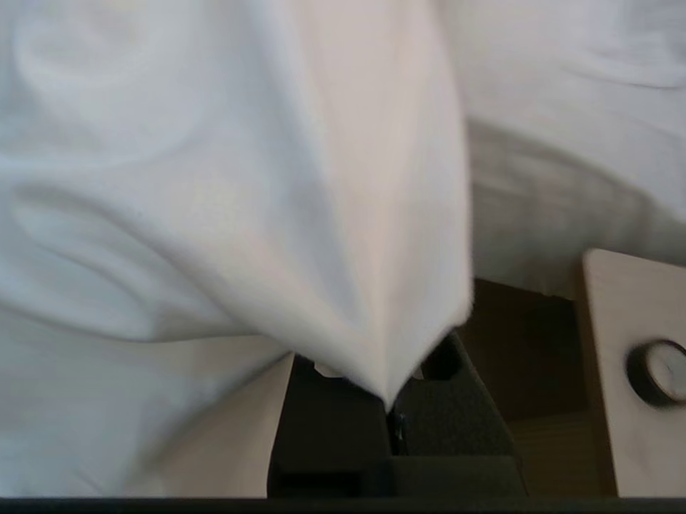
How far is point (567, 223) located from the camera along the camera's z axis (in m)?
0.47

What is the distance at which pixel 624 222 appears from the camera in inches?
18.37

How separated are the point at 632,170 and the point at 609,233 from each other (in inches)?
2.82

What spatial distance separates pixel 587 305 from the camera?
1.414 ft

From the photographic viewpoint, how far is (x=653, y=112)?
0.43 meters

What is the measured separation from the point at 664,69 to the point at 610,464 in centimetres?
35.8

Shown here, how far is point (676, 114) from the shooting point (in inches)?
17.25

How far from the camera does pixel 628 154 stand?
1.403 feet

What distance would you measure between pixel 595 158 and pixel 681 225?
145 mm

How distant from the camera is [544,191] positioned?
0.43 m

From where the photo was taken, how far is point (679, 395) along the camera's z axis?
395 millimetres

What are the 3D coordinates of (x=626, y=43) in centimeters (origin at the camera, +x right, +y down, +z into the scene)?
(26.8, -20.2, 43.8)

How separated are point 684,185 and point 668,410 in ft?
0.70

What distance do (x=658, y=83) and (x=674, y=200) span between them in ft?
0.37

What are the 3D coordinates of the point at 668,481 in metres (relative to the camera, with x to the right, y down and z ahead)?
(0.268, 0.186, 0.382)

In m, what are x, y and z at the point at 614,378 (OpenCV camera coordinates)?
(0.239, 0.106, 0.407)

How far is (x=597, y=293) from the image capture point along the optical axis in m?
0.44
